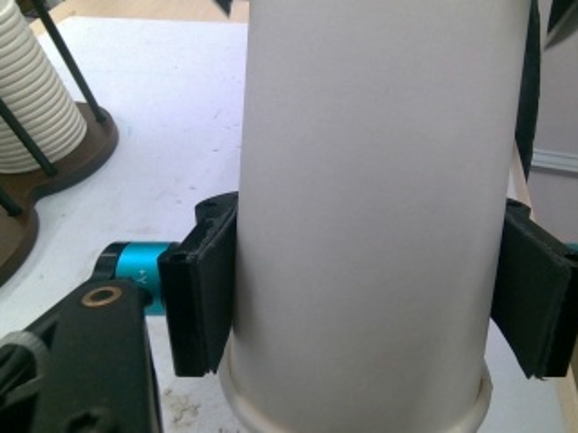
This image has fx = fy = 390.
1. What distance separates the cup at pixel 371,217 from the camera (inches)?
Maybe 2.7 in.
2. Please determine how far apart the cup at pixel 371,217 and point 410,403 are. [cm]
It comes to 4.0 cm.
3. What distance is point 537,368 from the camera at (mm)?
The camera is 73 mm from point 537,368.
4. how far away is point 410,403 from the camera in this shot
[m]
Roughly 0.077 m.
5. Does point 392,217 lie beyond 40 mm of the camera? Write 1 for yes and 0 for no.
1
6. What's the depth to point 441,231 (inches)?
It's about 2.7 in away.
